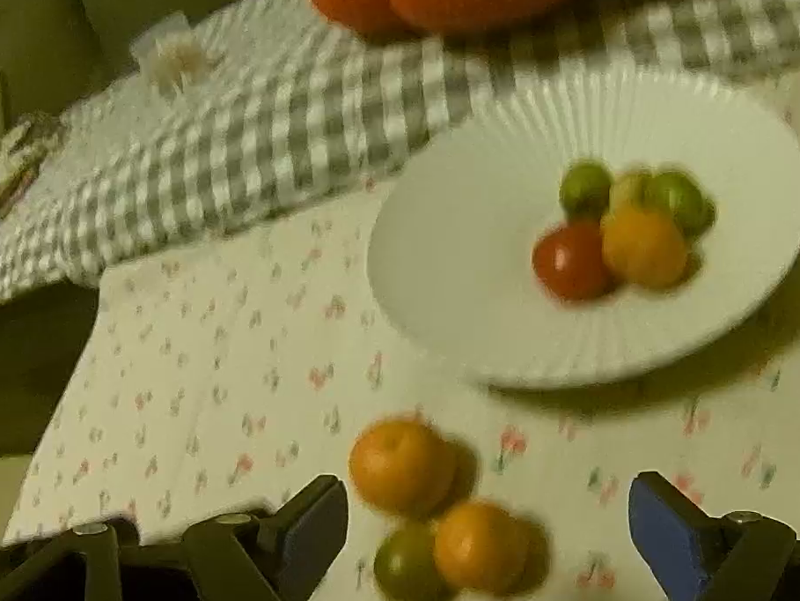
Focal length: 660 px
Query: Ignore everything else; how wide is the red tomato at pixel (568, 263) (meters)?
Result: Something like 0.031 meters.
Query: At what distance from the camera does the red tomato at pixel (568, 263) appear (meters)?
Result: 0.277 meters.
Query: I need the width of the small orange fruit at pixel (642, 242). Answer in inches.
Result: I'd estimate 1.4 inches.
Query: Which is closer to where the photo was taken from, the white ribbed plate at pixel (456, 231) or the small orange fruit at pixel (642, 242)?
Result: I'd say the small orange fruit.
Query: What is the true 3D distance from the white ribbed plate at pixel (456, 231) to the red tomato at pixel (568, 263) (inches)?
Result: About 3.0 inches apart.
